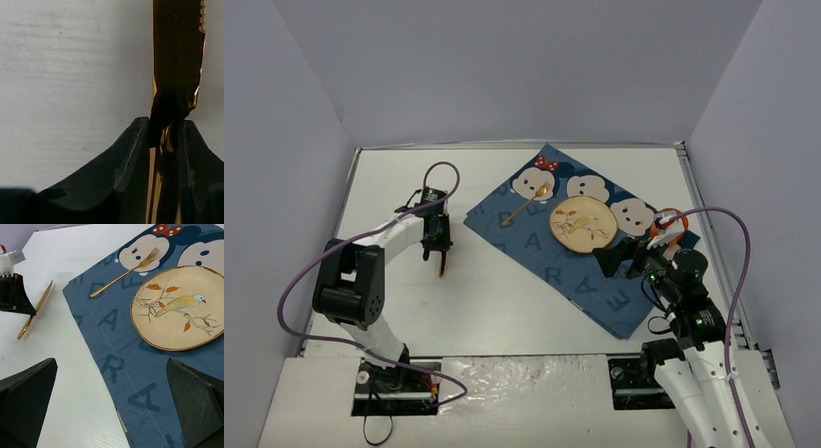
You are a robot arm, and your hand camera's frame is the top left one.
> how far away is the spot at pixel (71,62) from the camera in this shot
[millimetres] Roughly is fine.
156
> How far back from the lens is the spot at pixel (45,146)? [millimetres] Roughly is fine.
179
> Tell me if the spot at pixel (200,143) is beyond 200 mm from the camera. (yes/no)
no
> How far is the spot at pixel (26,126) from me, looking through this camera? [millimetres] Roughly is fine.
175
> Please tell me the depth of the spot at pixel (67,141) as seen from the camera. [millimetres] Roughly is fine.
177
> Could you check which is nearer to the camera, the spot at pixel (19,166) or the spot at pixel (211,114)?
spot at pixel (211,114)
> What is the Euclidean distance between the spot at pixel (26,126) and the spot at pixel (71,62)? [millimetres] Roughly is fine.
40
